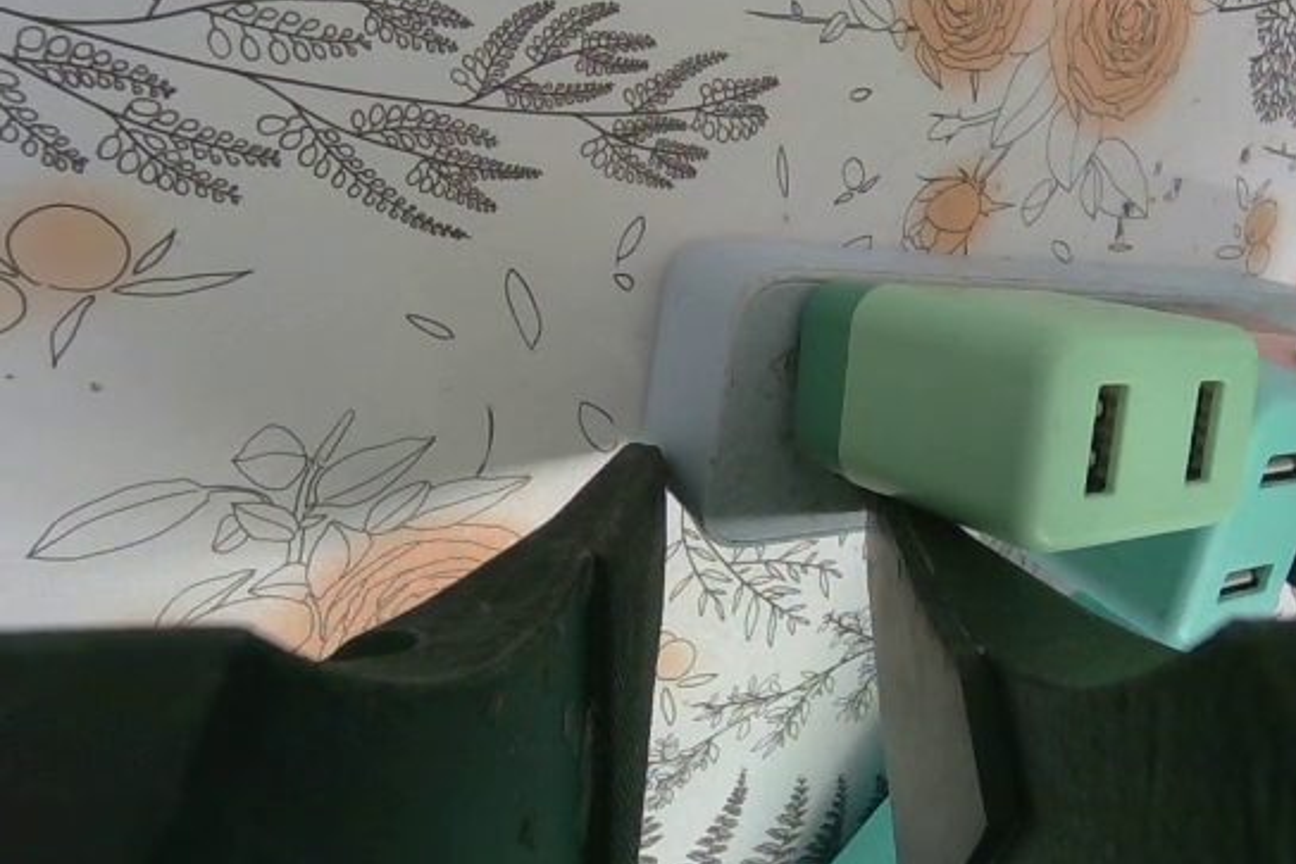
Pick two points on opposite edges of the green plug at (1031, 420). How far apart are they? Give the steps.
Actual size ≈ 5.8 cm
Edges: (796, 397), (1247, 442)
Size in the image = √((1247 − 796)² + (442 − 397)²) = 453 px
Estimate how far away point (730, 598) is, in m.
0.182
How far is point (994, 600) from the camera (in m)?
0.085
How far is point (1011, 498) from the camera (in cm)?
10.0
